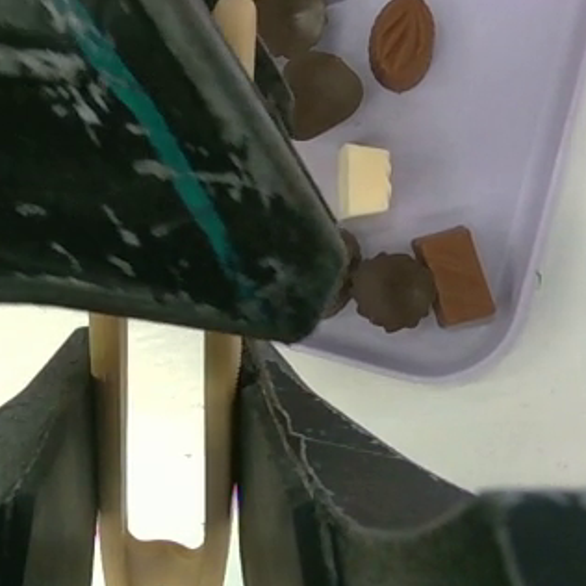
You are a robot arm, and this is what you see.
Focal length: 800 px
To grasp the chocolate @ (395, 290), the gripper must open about 3.0 cm.
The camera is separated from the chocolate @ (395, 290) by 29.3 cm.
